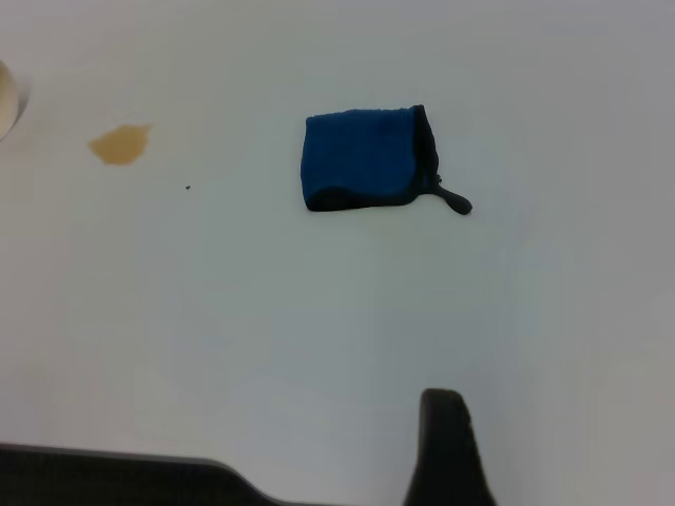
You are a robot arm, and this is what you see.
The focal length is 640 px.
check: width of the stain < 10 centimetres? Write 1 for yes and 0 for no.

1

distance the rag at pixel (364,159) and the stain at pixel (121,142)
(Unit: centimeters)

24.2 centimetres

